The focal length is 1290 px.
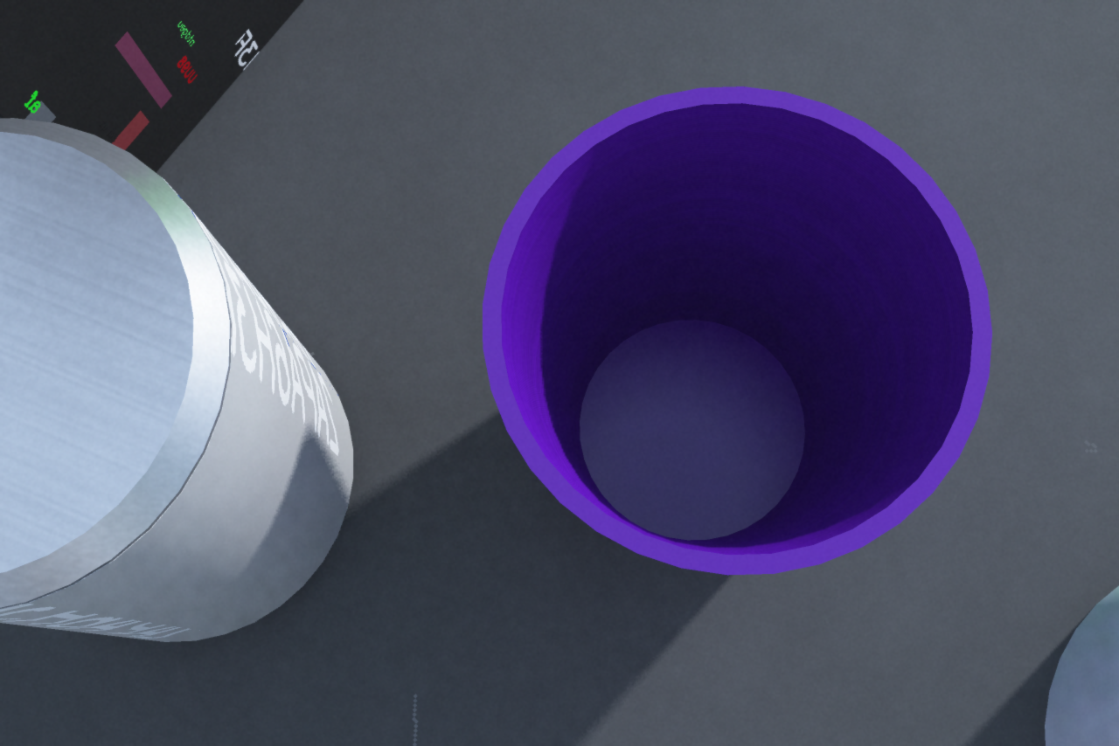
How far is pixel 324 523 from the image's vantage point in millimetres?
265

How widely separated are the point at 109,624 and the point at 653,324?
13.2 cm

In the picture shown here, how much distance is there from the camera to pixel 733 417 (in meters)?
0.285

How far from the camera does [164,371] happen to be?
0.180 metres

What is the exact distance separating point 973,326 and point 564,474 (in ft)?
0.223

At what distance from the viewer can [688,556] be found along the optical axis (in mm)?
193

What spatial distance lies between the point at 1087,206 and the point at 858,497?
124 millimetres

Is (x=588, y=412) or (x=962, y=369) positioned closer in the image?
(x=962, y=369)

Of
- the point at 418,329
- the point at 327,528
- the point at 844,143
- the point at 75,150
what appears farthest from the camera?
the point at 418,329

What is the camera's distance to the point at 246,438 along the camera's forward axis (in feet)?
0.651

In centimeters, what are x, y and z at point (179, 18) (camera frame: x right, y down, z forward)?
(-8.1, -7.6, 27.6)

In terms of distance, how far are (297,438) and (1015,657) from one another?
159 millimetres

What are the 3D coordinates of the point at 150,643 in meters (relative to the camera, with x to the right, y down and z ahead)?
(-0.089, 0.059, 0.280)

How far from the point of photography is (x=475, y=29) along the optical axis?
31.4 centimetres

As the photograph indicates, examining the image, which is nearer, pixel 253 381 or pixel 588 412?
pixel 253 381

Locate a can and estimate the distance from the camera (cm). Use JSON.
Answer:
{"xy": [148, 409], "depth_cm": 17.9}

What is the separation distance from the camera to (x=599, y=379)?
0.288 meters

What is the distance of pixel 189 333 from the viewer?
0.596 feet
